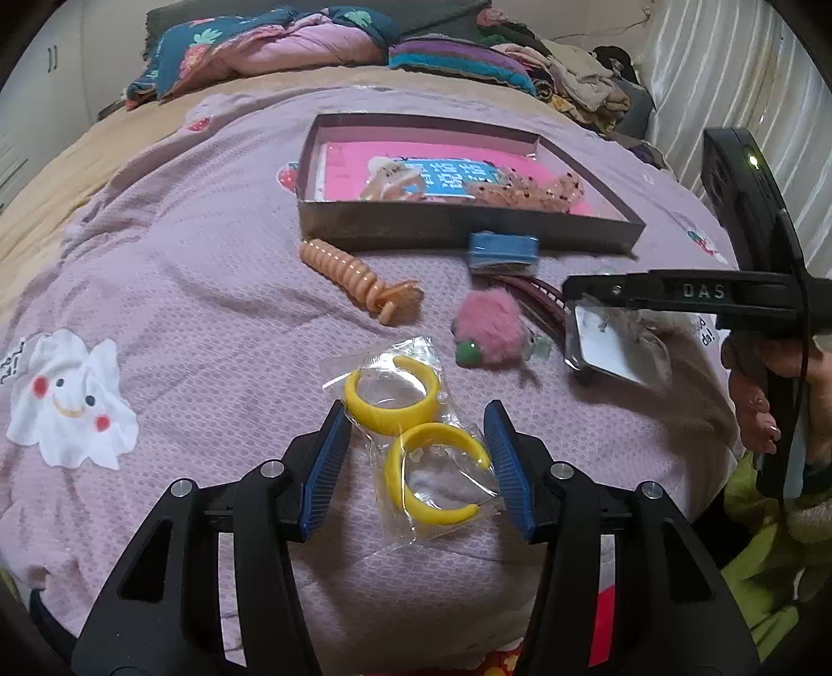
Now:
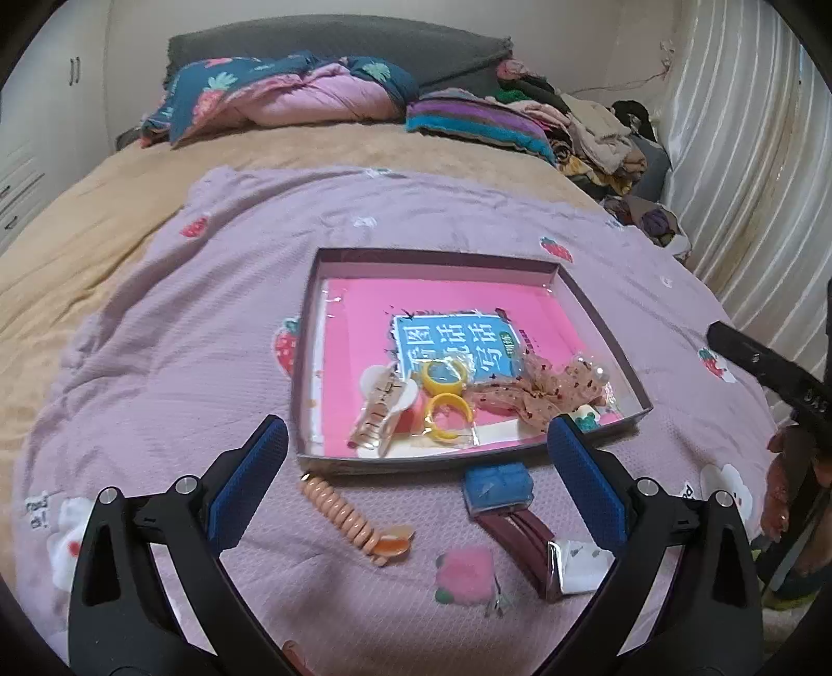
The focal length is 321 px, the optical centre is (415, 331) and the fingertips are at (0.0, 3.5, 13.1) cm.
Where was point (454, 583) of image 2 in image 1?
[478, 322]
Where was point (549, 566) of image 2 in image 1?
[566, 319]
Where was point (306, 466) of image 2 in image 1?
[308, 224]
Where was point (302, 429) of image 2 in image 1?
[307, 199]
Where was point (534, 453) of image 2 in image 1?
[534, 226]
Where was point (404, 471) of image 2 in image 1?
[407, 240]
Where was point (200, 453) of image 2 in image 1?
[199, 247]
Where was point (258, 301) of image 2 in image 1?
[262, 154]
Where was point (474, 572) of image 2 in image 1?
[500, 307]
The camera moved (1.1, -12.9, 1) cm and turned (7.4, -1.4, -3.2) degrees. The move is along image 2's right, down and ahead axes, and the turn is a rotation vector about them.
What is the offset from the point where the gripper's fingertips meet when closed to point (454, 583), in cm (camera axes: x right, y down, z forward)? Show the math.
Same point in image 1: (478, 322)
Lens distortion: too large to triangulate
Estimated depth ~ 14.4 cm
Right of the camera ~ 2.3 cm
Down from the camera ~ 14.8 cm
From the fingertips = (right, down, depth) - fingertips = (2.3, 14.8, 14.4) - (0.0, 3.5, 13.1) = (2.3, 11.3, 1.3) cm
If I closed now, would that point be between the fingertips? no
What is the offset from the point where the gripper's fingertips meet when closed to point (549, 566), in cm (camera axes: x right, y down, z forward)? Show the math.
Same point in image 1: (566, 319)
Lens distortion: too large to triangulate
Estimated depth ~ 14.9 cm
Right of the camera ~ 8.5 cm
Down from the camera ~ 14.8 cm
From the fingertips = (right, down, depth) - fingertips = (8.5, 14.8, 14.9) - (0.0, 3.5, 13.1) = (8.5, 11.3, 1.8) cm
If I closed now, would that point be between the fingertips? no
